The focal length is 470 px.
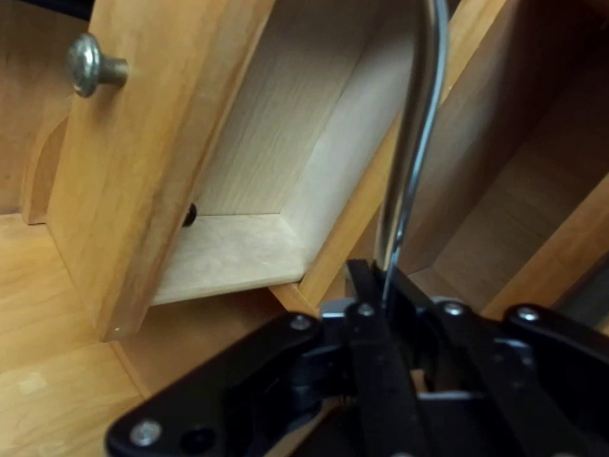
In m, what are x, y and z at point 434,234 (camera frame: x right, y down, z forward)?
(0.092, 0.004, 0.330)

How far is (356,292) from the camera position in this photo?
145mm

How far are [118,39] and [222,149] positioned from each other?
0.094 m

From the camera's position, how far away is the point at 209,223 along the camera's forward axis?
0.277 metres

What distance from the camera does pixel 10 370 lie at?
0.936 ft

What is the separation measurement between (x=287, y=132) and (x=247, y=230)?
0.214ft

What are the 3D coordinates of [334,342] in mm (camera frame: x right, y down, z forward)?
(8, 30, 123)

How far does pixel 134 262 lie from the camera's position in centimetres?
17.5

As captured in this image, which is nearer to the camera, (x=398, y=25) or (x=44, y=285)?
(x=398, y=25)

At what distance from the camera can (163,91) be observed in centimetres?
15.2

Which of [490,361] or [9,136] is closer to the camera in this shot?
[490,361]

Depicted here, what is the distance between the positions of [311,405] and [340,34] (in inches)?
8.01

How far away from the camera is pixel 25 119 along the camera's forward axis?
34.1 centimetres

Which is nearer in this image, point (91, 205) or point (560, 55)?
point (91, 205)

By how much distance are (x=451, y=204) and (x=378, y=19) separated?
0.126 m

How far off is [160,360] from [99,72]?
0.749 ft

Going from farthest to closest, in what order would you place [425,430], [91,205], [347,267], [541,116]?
[541,116] → [91,205] → [347,267] → [425,430]

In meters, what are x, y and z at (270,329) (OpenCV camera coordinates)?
(-0.009, 0.026, 0.117)

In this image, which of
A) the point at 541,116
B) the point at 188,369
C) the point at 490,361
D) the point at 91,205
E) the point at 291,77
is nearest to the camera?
the point at 490,361

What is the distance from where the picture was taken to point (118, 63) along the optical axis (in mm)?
163

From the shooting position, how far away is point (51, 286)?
344 millimetres

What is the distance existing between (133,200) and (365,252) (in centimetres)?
13.7

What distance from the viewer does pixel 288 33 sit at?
235mm
